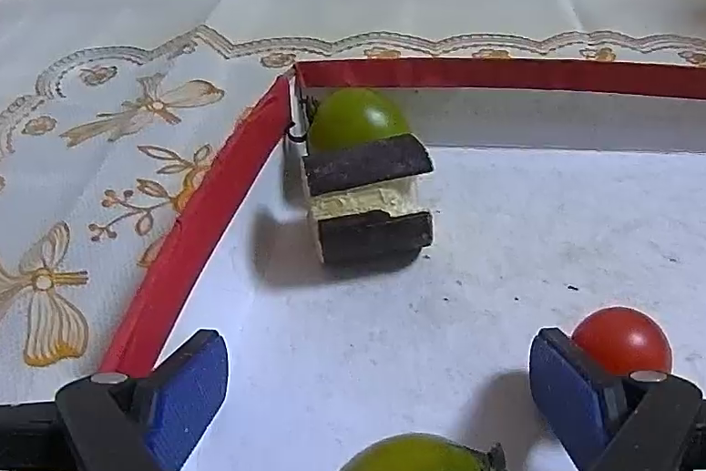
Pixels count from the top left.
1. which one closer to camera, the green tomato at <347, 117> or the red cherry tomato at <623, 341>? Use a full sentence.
Of the red cherry tomato at <623, 341> and the green tomato at <347, 117>, the one nearer the lens is the red cherry tomato.
